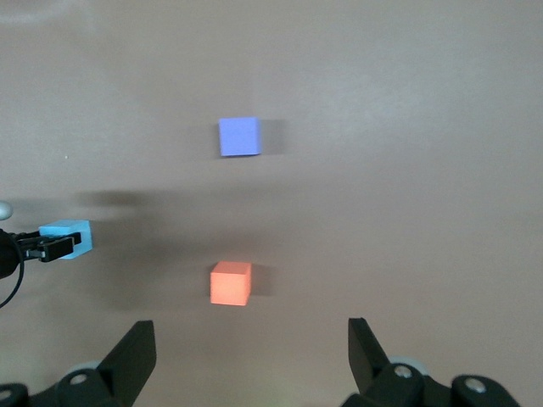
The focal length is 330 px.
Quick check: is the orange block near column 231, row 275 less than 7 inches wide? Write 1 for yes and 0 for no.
1

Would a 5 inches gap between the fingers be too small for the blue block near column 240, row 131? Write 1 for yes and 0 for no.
0

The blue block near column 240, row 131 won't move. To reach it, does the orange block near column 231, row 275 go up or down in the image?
up

